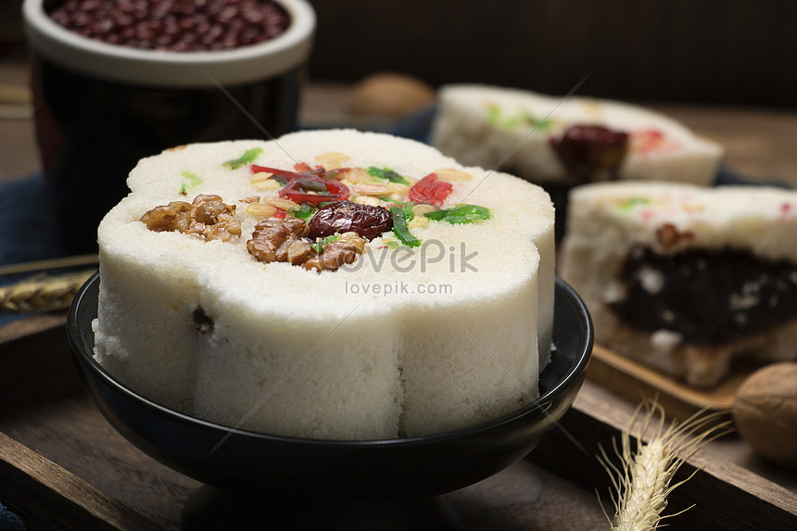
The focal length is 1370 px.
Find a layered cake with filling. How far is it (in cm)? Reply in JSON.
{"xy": [327, 285], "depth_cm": 39.4}
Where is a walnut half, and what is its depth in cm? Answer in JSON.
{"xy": [196, 218], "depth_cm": 42.2}
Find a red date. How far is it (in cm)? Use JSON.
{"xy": [350, 221], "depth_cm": 41.9}
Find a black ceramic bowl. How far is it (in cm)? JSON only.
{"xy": [337, 457], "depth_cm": 38.4}
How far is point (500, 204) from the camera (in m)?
0.452
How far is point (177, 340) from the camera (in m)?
0.406
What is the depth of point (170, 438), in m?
0.394
